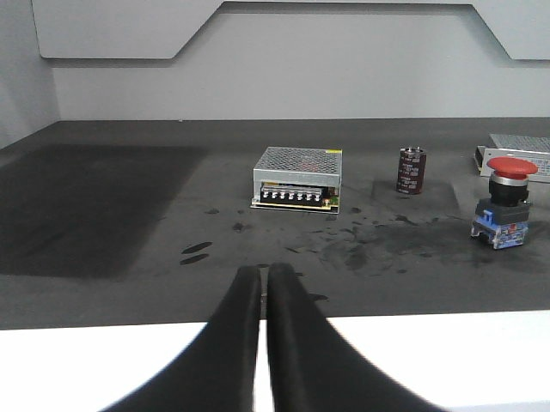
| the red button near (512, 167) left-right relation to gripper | right |
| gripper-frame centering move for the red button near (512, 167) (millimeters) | 216 right, then 48 down |
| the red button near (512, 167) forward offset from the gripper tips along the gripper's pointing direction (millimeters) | 243 |
